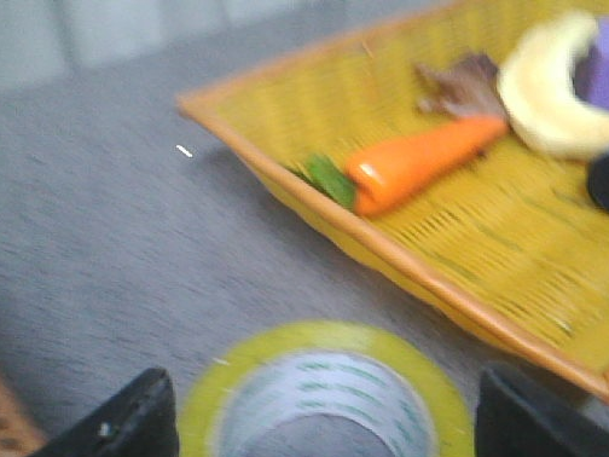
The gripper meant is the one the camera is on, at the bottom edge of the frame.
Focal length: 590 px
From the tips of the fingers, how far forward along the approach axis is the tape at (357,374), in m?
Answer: For the fingertips to be even with the tape at (357,374), the arm must advance 0.121m.
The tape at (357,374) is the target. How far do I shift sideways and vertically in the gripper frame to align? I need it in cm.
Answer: To line the gripper up with the tape at (357,374) in its own frame, it should move 1.6cm right and 5.8cm down.
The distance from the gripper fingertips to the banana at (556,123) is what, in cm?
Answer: The separation between the fingertips and the banana at (556,123) measures 35.9cm.
